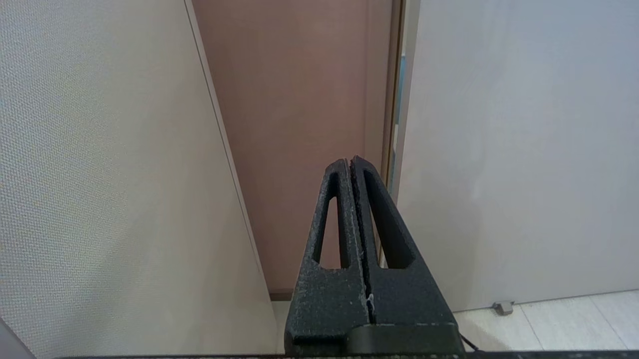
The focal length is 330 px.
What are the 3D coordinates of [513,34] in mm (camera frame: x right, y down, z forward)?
(260, -199, 435)

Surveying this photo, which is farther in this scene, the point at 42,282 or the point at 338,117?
the point at 338,117

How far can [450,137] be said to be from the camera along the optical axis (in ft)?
1.733

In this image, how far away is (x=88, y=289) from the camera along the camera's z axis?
20.8 centimetres

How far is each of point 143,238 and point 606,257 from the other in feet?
3.140

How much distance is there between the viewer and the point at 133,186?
0.863ft

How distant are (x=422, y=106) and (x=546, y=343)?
0.694 meters

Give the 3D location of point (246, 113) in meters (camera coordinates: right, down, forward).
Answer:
(-0.138, -0.128, 0.613)

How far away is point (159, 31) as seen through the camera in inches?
12.78

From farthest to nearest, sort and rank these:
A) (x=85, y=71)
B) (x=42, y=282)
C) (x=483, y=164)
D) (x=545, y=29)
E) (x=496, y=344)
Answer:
(x=496, y=344)
(x=483, y=164)
(x=545, y=29)
(x=85, y=71)
(x=42, y=282)

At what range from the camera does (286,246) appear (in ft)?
2.744

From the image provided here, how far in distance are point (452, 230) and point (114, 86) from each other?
618mm

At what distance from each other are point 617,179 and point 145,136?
77.5 centimetres

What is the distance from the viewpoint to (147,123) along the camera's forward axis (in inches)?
11.46

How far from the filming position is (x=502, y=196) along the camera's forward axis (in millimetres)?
613

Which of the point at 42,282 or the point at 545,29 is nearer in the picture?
the point at 42,282

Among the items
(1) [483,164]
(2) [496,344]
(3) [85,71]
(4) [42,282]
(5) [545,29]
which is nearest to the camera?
(4) [42,282]

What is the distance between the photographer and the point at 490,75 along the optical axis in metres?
0.468

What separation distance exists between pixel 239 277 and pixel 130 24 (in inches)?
15.89

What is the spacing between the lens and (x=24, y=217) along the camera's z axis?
6.62 inches

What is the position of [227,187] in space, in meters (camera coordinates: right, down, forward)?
(-0.146, 0.009, 0.514)

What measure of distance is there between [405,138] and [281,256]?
0.485 metres
